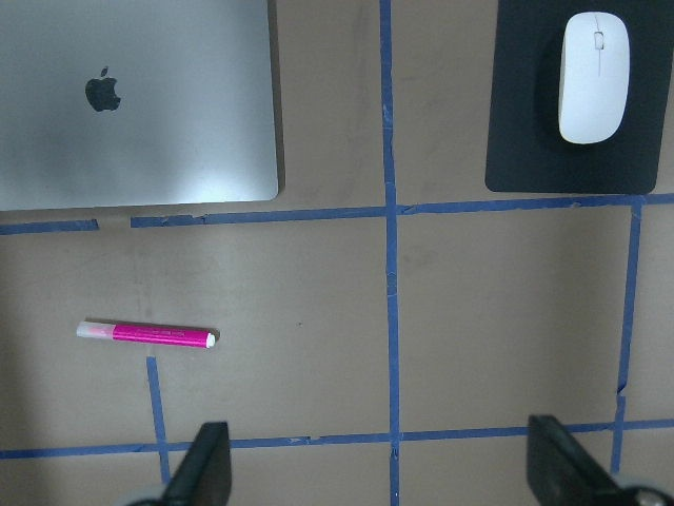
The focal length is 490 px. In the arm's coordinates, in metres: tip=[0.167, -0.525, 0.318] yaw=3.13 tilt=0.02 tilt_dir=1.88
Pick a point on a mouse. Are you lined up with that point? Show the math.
Mouse: pixel (595, 46)
Where the gripper would land: (350, 268)
Error right in the picture: about 0.215 m
Error up in the picture: about 0.195 m
Picture right, in the arm's axes = (cos(yaw), sin(yaw)) = (cos(3.13), sin(3.13)) = (-1.000, 0.012)
Picture up, in the arm's axes = (-sin(yaw), cos(yaw)) = (-0.012, -1.000)
Move = error right * picture right + error up * picture up = 0.215 * (-1.000, 0.012) + 0.195 * (-0.012, -1.000) = (-0.217, -0.192) m
New position = tip + move = (0.167, -0.525) + (-0.217, -0.192) = (-0.050, -0.717) m
Length of the move = sqrt((-0.217)^2 + (-0.192)^2) = 0.290 m
Lined up (within 0.02 m)? 0.290 >= 0.02, so no
